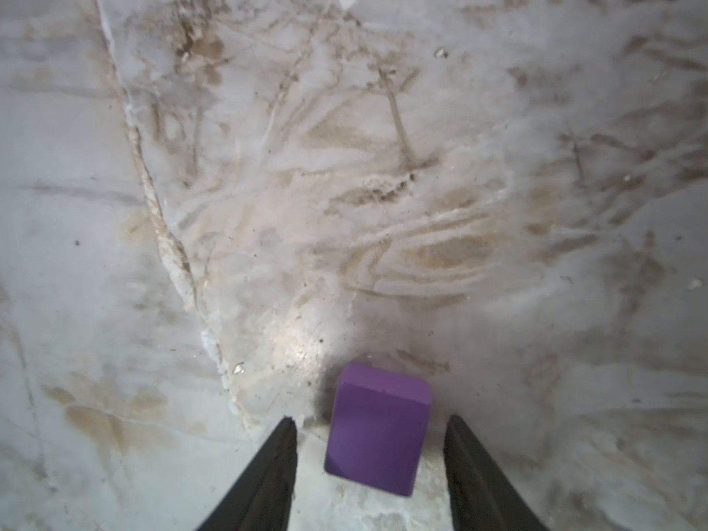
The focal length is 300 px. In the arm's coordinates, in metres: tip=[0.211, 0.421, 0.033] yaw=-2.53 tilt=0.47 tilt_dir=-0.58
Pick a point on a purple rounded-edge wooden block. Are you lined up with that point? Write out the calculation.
Purple rounded-edge wooden block: at (382, 402)
Spot straight below the gripper: (368, 433)
Gap right in the image ~ 0.005 m
Gap up in the image ~ 0.010 m
Image right, in the arm's axes = (cos(yaw), sin(yaw)) = (cos(-2.53), sin(-2.53)) = (-0.819, -0.574)
Image up, in the arm's axes = (-sin(yaw), cos(yaw)) = (0.574, -0.819)
Move = gap right * image right + gap up * image up = 0.005 * (-0.819, -0.574) + 0.010 * (0.574, -0.819) = (0.002, -0.011) m
New position = tip + move = (0.211, 0.421) + (0.002, -0.011) = (0.213, 0.410) m
Distance to move = sqrt(0.002**2 + (-0.011)**2) = 0.011 m
Lined up (within 0.02 m)? 0.011 < 0.02, so yes
